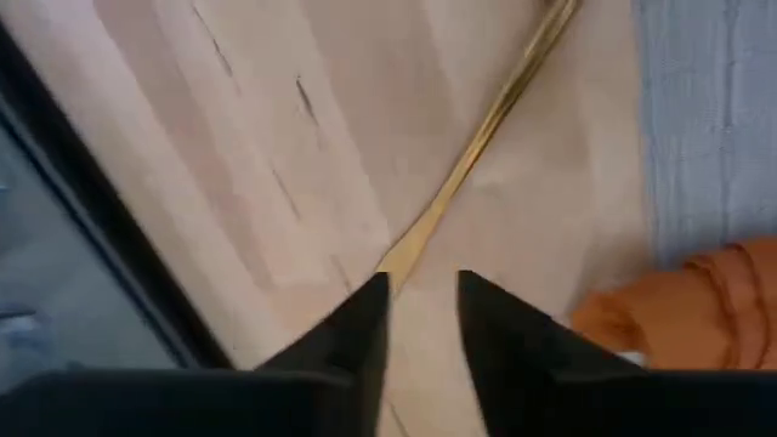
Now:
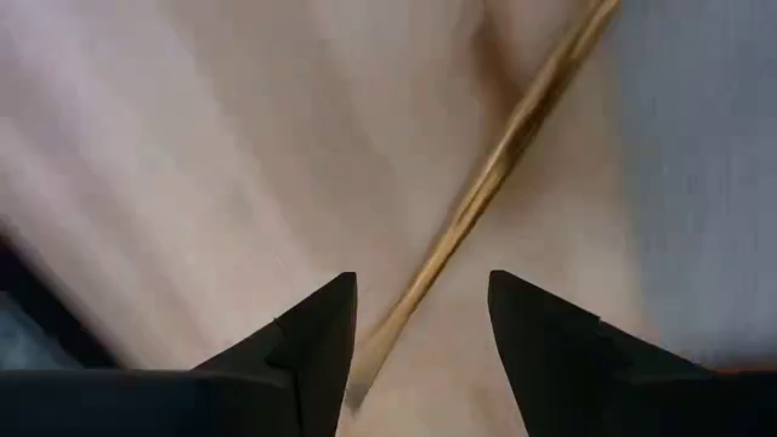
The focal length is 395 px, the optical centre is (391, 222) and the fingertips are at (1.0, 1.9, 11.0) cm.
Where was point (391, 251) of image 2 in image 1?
[434, 146]
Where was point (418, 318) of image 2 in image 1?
[454, 205]
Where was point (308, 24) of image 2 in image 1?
out of view
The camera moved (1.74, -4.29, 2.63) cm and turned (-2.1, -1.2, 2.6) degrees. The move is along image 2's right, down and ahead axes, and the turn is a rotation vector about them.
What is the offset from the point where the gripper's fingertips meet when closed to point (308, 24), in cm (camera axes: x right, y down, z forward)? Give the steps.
Match in image 1: out of view, so can't triangulate
Depth ≈ 10.1 cm
Right of the camera = (x - centre x) * depth / focal length = (308 - 391) * 10.1 / 395 = -2.1 cm
Down from the camera = (y - centre y) * depth / focal length = (24 - 222) * 10.1 / 395 = -5.1 cm
Offset = (right, down, depth) - fingertips = (-2.1, -5.1, 10.1) - (1.0, 1.9, 11.0) = (-3.1, -7.0, -0.9) cm
If I closed now, would that point be between the fingertips? no
